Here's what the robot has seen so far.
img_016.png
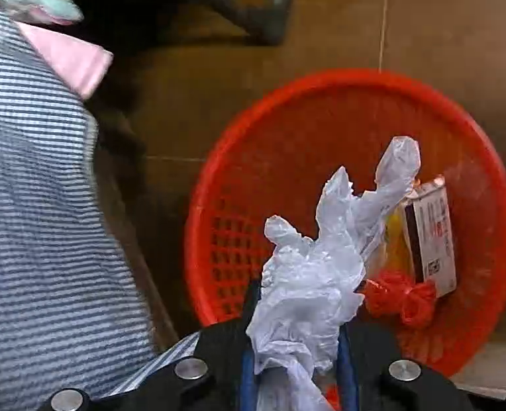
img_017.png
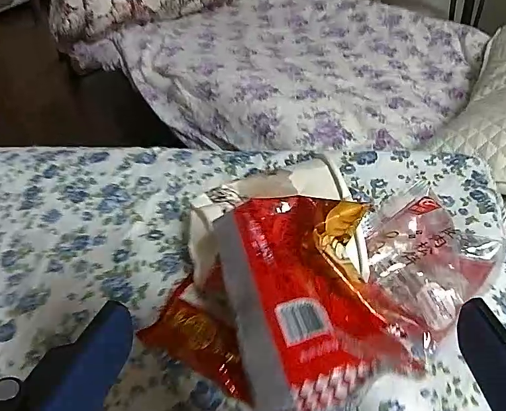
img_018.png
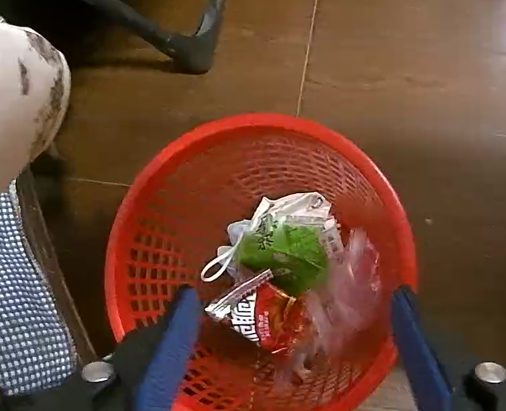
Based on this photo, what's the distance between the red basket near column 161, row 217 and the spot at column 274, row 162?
About 3.8 inches, straight-line.
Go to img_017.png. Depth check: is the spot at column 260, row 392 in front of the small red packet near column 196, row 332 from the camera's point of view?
yes
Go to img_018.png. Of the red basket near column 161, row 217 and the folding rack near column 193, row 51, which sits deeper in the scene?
The folding rack is more distant.
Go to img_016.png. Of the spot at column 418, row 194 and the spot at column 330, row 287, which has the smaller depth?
The spot at column 330, row 287, it seems.
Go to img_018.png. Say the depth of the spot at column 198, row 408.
It's roughly 9.6 inches from the lens.
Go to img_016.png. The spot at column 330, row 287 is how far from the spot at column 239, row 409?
Around 1.8 inches, point to point.
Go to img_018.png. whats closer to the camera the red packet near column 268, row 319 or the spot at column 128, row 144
Should be the red packet near column 268, row 319.
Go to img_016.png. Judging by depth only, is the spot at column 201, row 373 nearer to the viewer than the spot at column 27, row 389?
yes
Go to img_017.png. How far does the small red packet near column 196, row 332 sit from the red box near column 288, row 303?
Around 2.9 inches, point to point.
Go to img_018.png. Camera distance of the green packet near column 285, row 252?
12.3 inches from the camera.
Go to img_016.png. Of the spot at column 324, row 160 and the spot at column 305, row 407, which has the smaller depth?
The spot at column 305, row 407 is closer.
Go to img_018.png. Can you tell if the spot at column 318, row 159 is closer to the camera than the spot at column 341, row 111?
yes
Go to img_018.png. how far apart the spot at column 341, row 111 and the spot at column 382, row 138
roughly 2.2 inches
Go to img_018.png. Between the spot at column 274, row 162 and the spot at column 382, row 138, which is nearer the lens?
The spot at column 274, row 162 is closest.
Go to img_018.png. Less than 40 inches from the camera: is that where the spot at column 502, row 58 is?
yes
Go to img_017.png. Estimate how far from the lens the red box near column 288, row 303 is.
I'd say 4.8 inches.
